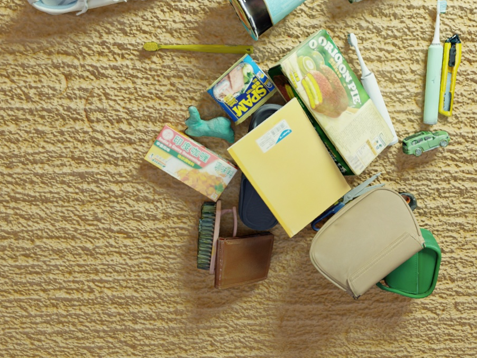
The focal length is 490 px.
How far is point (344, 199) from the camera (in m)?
0.928
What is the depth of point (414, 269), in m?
0.935
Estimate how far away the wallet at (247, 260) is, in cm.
93.9
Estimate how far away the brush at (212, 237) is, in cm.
93.5
